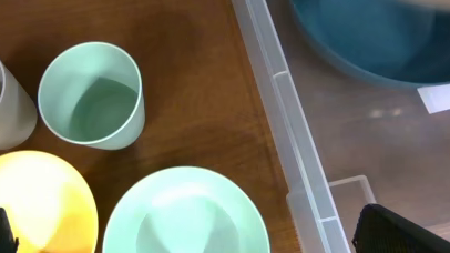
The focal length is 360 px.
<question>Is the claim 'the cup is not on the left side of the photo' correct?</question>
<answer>No.</answer>
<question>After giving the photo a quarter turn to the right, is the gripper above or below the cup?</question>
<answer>Below.</answer>
